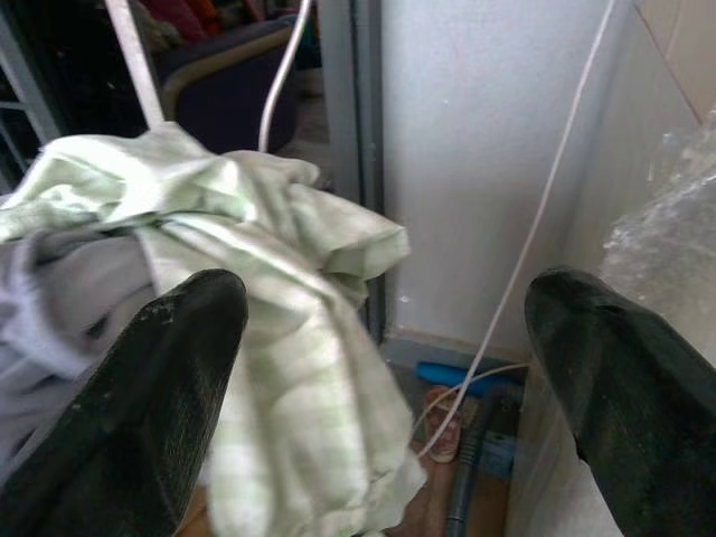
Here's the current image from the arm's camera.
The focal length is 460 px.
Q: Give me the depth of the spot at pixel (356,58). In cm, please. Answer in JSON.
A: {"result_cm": 69.0}
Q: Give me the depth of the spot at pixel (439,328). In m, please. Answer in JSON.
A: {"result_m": 0.974}
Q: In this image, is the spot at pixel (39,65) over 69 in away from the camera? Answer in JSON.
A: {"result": false}
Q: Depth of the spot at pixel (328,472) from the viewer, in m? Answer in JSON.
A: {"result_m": 0.214}
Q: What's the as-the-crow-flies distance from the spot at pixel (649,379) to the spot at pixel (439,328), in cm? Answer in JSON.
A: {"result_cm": 92.6}
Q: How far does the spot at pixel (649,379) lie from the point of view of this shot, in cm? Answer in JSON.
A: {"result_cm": 6.3}
